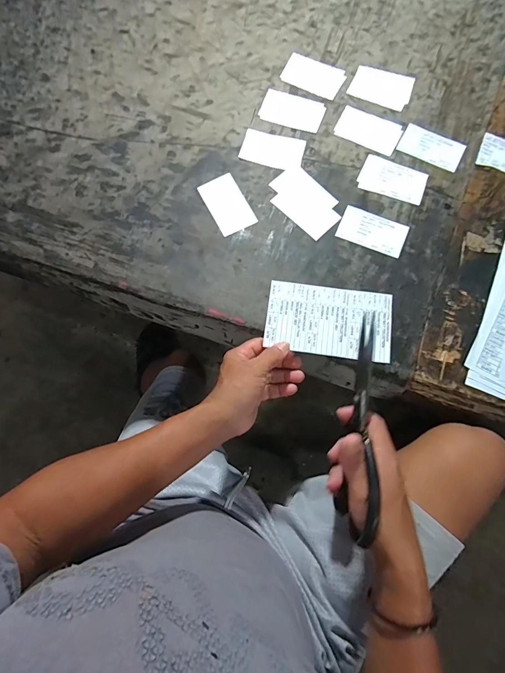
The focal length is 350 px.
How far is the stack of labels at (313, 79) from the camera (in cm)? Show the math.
Opposite edges: (284, 66), (341, 86)
Actual size ≈ 9.5 cm
Apparent size = √((341 - 284)² + (86 - 66)²) = 60 px
Depth = focal length · actual size / apparent size = 350 · 9.5 / 60 = 55.4 cm
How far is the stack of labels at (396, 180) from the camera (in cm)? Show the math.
Opposite edges: (361, 169), (424, 191)
Actual size ≈ 9.6 cm
Apparent size = √((424 - 361)² + (191 - 169)²) = 67 px
Depth = focal length · actual size / apparent size = 350 · 9.6 / 67 = 50.1 cm
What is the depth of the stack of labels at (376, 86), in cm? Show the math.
Opposite edges: (352, 79), (410, 96)
Actual size ≈ 9.5 cm
Apparent size = √((410 - 352)² + (96 - 79)²) = 60 px
Depth = focal length · actual size / apparent size = 350 · 9.5 / 60 = 55.4 cm
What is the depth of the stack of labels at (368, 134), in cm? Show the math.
Opposite edges: (339, 118), (397, 142)
Actual size ≈ 9.5 cm
Apparent size = √((397 - 339)² + (142 - 118)²) = 63 px
Depth = focal length · actual size / apparent size = 350 · 9.5 / 63 = 52.8 cm
